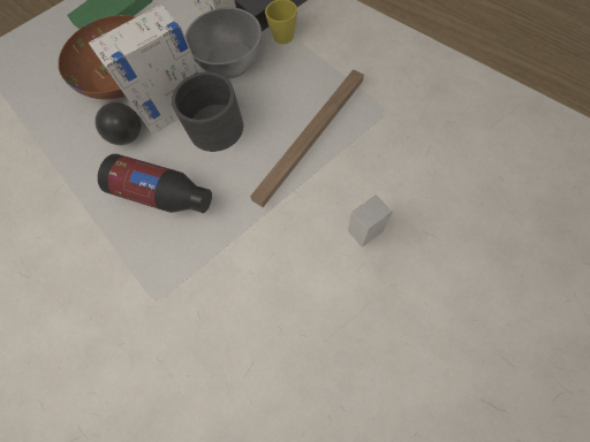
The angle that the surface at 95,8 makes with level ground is 0°.
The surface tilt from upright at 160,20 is 90°.
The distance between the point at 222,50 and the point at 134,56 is 7.1 inches.
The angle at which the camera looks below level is 68°.
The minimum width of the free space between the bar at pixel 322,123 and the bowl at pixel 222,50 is 4.7 inches.
